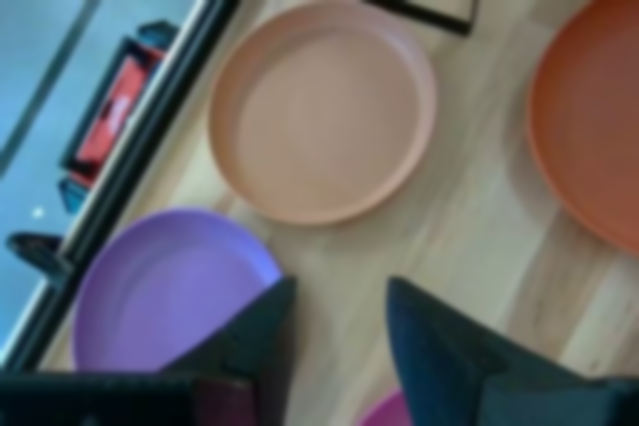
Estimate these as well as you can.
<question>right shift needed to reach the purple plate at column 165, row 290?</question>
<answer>Nope</answer>
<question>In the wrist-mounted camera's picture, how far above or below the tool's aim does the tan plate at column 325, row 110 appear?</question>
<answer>32 mm up</answer>
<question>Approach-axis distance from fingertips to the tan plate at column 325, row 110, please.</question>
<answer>252 mm</answer>
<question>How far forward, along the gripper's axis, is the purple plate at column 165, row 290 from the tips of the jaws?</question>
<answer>207 mm</answer>
